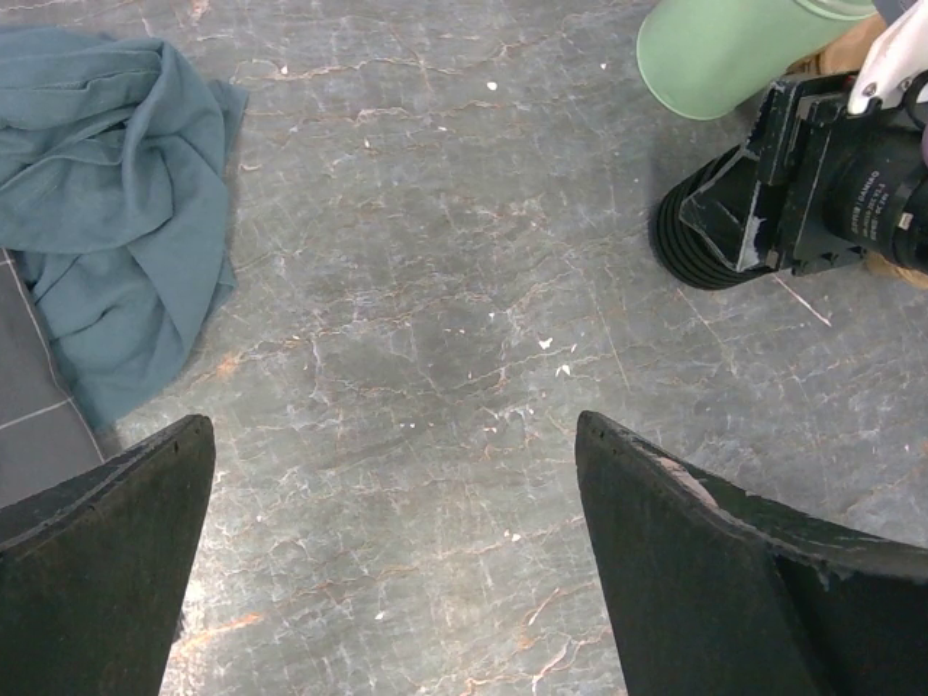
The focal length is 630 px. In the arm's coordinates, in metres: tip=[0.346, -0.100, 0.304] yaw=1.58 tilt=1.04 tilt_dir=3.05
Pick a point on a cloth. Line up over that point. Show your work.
Cloth: pixel (71, 129)
Going straight down, the gripper lands at: (322, 437)
Error right in the image ≈ -0.146 m
Error up in the image ≈ 0.170 m
Image right, in the arm's axes = (cos(yaw), sin(yaw)) = (cos(1.58), sin(1.58)) = (-0.009, 1.000)
Image up, in the arm's axes = (-sin(yaw), cos(yaw)) = (-1.000, -0.009)
Move = error right * image right + error up * image up = -0.146 * (-0.009, 1.000) + 0.170 * (-1.000, -0.009) = (-0.169, -0.148) m
New position = tip + move = (0.346, -0.100) + (-0.169, -0.148) = (0.177, -0.248) m
Length of the move = sqrt((-0.169)^2 + (-0.148)^2) = 0.225 m
Lined up to begin with (within 0.02 m)? 0.225 >= 0.02, so no
